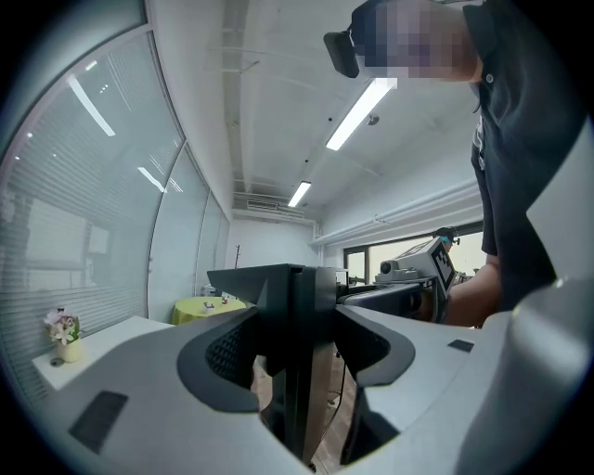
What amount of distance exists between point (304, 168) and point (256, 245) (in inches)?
103.27

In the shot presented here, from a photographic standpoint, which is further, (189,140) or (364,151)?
(364,151)

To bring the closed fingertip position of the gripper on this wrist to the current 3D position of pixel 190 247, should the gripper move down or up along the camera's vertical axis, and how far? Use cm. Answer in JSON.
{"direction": "down", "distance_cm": 7.8}

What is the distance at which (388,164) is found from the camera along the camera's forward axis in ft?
7.50

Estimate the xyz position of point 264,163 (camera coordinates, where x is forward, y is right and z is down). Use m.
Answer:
(2.957, -0.748, -1.697)

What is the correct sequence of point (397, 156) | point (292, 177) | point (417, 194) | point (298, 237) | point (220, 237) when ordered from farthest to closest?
point (298, 237) > point (292, 177) > point (220, 237) > point (397, 156) > point (417, 194)

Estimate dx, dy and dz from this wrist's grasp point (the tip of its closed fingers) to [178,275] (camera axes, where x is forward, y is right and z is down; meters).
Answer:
(1.170, -1.357, 0.376)

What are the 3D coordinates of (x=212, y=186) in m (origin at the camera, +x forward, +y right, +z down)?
(2.085, -1.448, -0.857)

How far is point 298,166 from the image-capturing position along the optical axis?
9.874 feet

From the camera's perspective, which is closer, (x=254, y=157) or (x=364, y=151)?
(x=364, y=151)

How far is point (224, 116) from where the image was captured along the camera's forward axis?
1768 millimetres

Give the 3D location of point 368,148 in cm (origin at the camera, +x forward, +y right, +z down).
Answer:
(216.6, 129.6, -163.3)

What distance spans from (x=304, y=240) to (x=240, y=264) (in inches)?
87.66

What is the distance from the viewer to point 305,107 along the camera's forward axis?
1.64m

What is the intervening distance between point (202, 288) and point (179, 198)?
1.59 m

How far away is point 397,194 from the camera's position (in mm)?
2104

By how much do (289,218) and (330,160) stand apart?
2.25m

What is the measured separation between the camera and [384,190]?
2.38m

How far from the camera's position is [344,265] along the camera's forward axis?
393.1cm

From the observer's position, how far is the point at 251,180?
3.45m

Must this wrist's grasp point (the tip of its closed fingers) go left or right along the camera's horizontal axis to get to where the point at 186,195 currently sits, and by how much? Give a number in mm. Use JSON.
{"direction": "left", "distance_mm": 1288}

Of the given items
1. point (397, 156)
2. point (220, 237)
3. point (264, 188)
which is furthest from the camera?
point (264, 188)

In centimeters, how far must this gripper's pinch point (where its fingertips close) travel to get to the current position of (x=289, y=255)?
440.1

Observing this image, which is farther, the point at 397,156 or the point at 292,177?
the point at 292,177

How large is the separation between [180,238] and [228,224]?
2706mm

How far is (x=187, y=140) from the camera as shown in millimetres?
1058

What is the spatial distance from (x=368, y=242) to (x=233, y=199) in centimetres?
395.6
